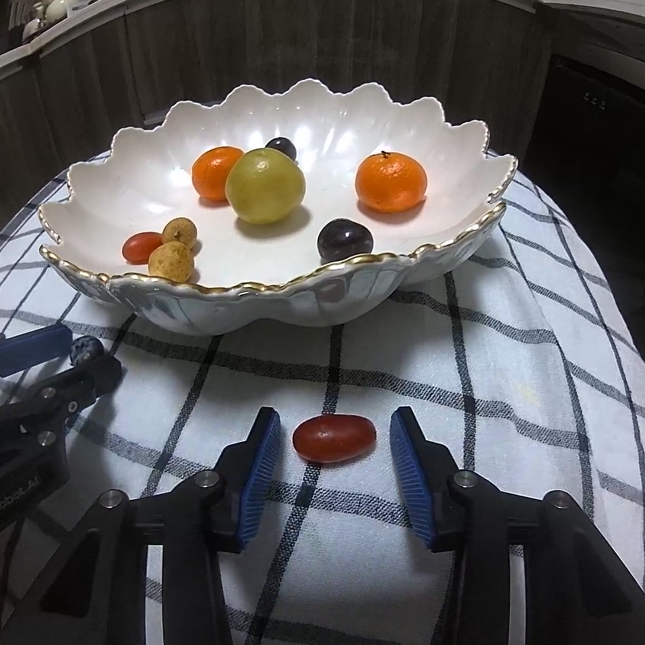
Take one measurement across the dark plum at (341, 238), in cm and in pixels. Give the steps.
Real size ≈ 2.7 cm
Endpoints: (317, 245), (369, 231)
Apparent size = √((369 - 317)² + (245 - 231)²) = 54 px
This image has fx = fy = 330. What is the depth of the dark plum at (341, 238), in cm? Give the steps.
Distance = focal length × real size / apparent size = 330 × 2.7 / 54 = 16.5 cm
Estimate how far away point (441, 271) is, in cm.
13.2
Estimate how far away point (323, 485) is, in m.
0.11
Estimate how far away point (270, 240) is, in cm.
19.2
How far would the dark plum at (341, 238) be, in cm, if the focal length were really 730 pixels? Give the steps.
Distance = focal length × real size / apparent size = 730 × 2.7 / 54 = 36.5 cm
